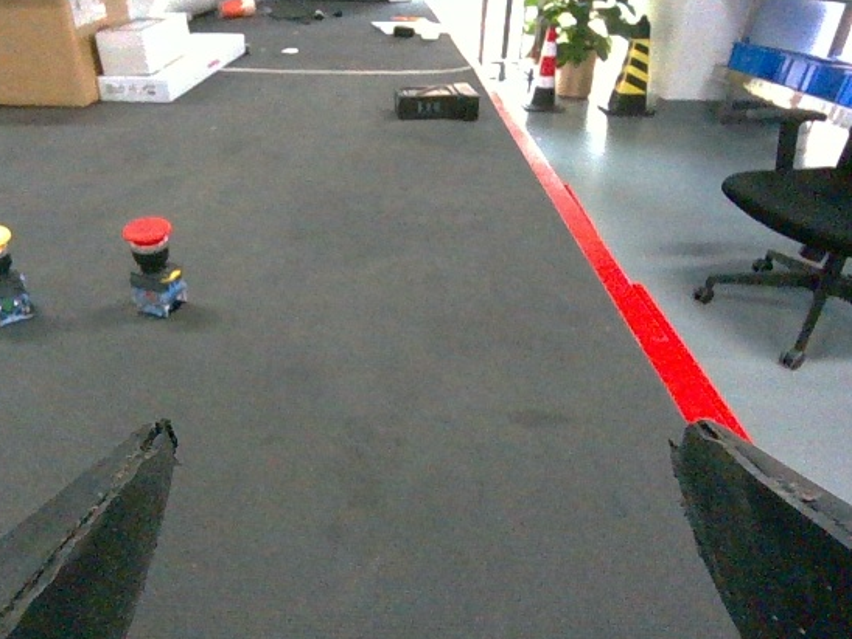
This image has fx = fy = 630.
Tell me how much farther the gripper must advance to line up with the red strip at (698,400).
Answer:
28.1cm.
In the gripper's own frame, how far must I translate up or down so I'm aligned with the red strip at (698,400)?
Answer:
Down: 22.1cm.
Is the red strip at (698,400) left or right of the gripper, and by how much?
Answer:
Right: 23.0cm.
